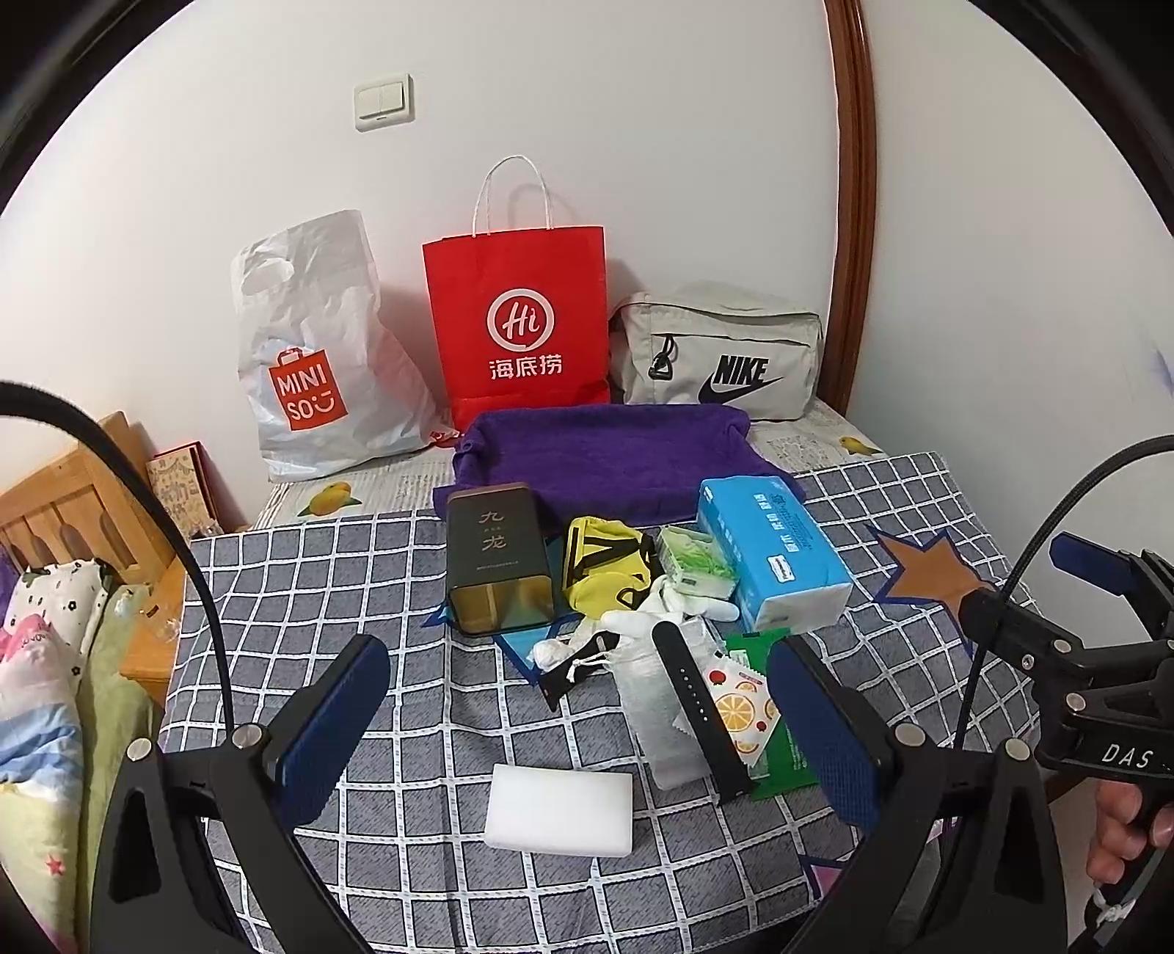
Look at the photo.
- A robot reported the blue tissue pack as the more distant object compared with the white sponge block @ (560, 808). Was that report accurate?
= yes
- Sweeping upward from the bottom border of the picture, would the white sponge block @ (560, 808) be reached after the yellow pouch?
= no
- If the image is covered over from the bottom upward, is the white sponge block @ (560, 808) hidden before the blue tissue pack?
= yes
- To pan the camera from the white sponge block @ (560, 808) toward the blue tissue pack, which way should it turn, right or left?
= right
